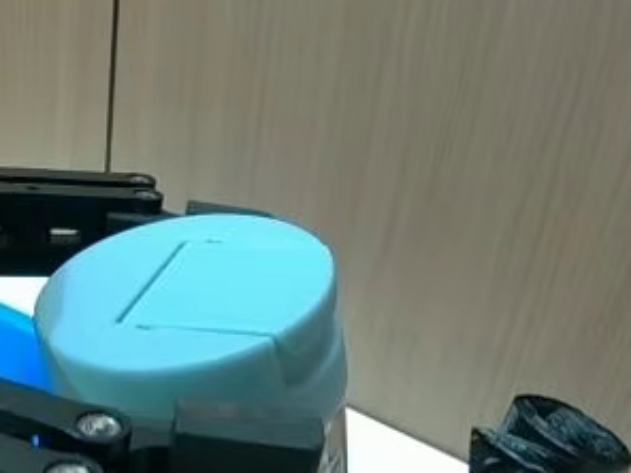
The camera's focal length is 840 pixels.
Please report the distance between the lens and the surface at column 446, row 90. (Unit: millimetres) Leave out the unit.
503

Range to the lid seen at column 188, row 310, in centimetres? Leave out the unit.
11.5

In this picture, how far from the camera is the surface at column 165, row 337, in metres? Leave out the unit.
0.109

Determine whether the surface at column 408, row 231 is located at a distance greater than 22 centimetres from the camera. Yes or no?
yes

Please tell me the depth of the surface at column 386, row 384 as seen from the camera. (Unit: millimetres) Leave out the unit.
582

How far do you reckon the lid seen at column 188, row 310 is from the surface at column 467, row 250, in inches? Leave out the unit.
16.7

